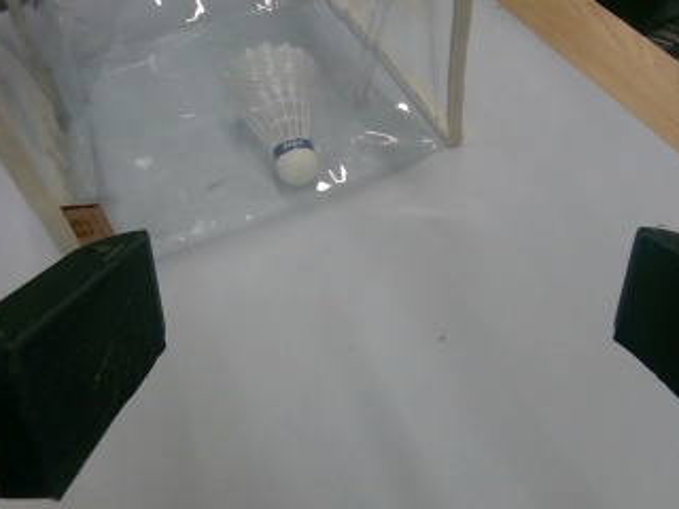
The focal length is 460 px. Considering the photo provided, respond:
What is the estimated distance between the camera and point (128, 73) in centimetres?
36.1

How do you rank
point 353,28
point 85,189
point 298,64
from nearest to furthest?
point 85,189
point 298,64
point 353,28

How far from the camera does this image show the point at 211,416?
0.23 metres

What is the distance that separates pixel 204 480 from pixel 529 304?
18.5 centimetres

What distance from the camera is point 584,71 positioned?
0.36 meters

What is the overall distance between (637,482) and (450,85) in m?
0.23

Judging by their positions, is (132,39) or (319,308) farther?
(132,39)

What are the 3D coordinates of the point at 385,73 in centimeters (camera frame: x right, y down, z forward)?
(3.4, -13.6, 34.4)

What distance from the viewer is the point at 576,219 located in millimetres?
271

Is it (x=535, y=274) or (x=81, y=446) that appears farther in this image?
(x=535, y=274)

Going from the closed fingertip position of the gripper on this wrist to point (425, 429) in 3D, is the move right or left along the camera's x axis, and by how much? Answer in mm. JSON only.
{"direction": "right", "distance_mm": 28}

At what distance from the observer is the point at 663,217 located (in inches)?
10.54

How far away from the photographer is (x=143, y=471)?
216 millimetres

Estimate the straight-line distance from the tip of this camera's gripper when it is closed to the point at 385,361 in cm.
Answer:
13.2

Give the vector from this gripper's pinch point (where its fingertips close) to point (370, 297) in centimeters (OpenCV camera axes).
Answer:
(0.4, 1.5, 14.2)

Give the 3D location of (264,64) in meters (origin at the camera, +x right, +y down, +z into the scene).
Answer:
(-0.058, -0.146, 0.357)

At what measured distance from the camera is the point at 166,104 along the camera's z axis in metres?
0.34

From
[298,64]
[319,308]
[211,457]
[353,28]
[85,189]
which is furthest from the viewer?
[353,28]

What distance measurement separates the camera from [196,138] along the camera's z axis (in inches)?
12.66

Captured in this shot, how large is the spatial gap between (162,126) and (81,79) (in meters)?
0.09

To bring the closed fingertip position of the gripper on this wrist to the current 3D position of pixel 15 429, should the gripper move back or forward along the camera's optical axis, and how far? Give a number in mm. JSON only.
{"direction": "back", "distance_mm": 54}

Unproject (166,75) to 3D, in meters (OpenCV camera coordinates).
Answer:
(-0.133, -0.138, 0.358)

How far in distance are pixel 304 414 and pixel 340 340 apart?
0.04m

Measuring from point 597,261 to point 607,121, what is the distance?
0.11 m

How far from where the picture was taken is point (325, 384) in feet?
0.76

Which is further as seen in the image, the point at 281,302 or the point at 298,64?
the point at 298,64

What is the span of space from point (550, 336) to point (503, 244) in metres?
0.06
